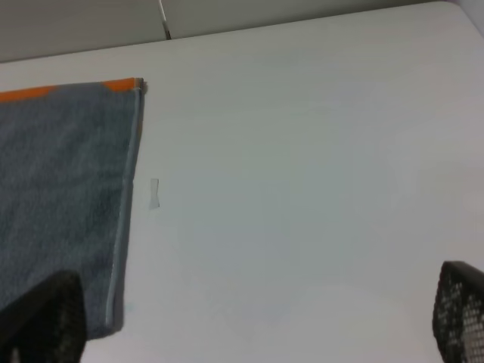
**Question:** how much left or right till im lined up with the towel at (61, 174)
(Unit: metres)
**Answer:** Left: 0.188 metres

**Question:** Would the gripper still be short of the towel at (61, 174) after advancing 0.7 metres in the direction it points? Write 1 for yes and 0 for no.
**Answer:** 0

